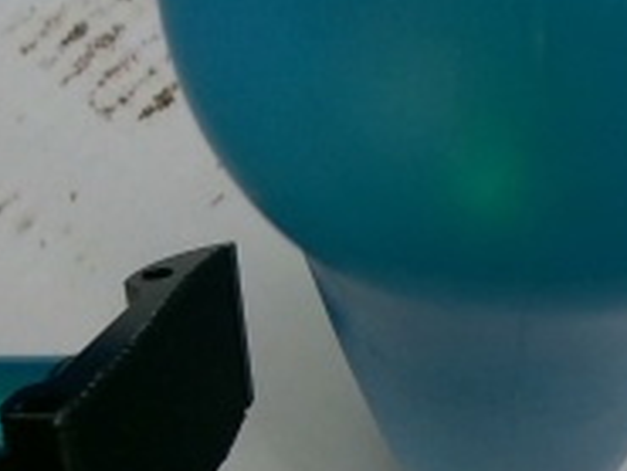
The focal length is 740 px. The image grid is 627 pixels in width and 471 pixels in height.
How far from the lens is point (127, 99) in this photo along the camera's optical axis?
25.5 centimetres

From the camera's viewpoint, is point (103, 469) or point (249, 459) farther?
point (249, 459)

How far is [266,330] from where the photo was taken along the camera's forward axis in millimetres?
210

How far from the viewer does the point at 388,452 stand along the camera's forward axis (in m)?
0.188

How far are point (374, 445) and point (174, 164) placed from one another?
0.108 meters

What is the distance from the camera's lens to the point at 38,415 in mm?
68

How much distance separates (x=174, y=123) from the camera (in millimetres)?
248

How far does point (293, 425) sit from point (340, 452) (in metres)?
0.015

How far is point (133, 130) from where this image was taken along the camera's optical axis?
0.817 ft

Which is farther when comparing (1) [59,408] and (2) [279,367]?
(2) [279,367]

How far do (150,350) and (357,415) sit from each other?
0.120 meters

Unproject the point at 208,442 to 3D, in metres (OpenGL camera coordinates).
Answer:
(-0.012, -0.025, -0.095)

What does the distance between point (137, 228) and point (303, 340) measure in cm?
6.3

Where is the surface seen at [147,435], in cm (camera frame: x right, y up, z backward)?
(-1.6, -2.1, -8.1)

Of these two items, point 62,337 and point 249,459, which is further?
point 62,337

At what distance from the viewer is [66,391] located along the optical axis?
0.235ft

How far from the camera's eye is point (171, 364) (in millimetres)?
86

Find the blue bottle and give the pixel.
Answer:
[537, 133]
